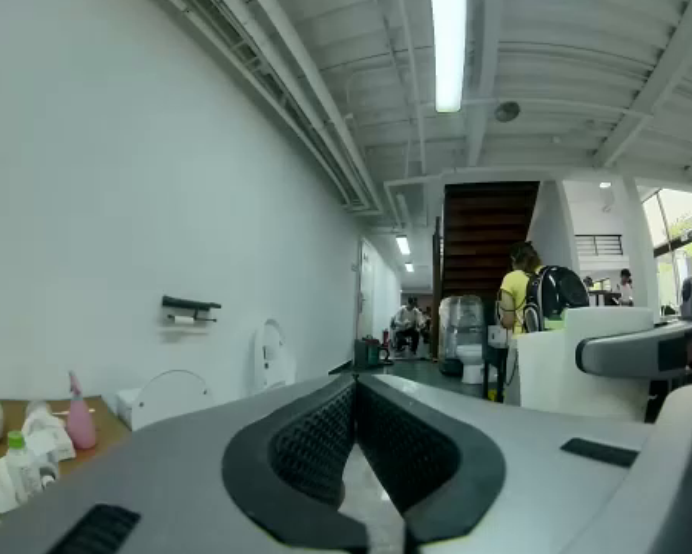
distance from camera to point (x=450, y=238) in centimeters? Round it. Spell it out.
Three hundred thirty-two centimetres
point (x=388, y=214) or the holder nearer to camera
The holder
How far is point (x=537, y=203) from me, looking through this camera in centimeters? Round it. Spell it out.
Two hundred sixty-nine centimetres
